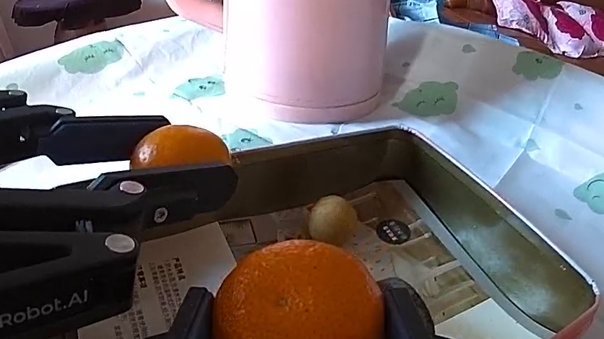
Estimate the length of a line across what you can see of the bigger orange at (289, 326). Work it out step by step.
Physical span: about 4.4 cm
Endpoints: (212, 326), (384, 326)
Apparent span = 384 - 212 = 172 px
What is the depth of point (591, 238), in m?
0.244
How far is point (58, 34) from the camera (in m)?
1.677
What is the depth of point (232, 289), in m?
0.114
